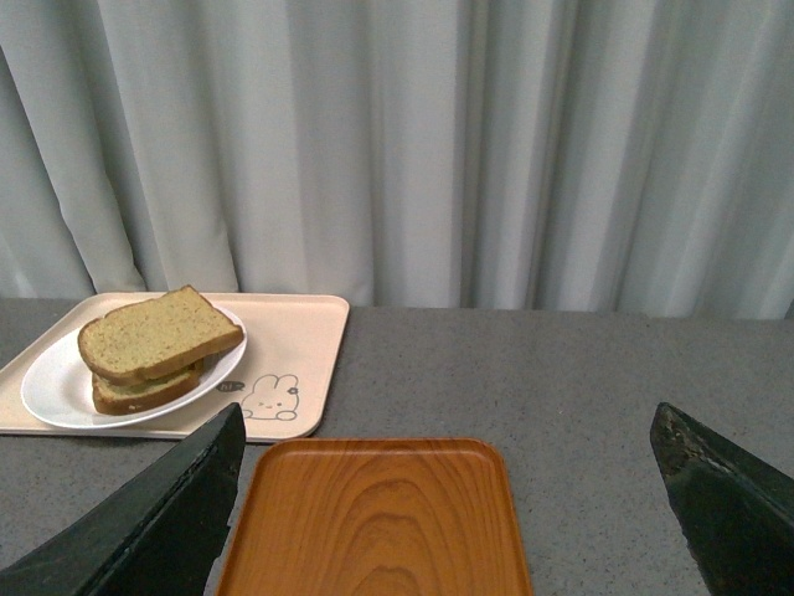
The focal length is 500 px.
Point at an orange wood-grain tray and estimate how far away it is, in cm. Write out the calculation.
Pixel: (345, 515)
Edge pixels: (240, 517), (515, 517)
Apparent size = 515 - 240 = 275 px
True size ≈ 21.9 cm
Distance from the camera = focal length × true size / apparent size = 500 × 21.9 / 275 = 39.8 cm
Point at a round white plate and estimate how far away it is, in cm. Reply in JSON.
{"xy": [56, 384], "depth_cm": 53.1}
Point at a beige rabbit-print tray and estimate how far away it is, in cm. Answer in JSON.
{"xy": [279, 384], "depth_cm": 53.8}
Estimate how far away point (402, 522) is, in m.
0.39
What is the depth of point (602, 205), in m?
0.61
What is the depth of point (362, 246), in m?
0.65
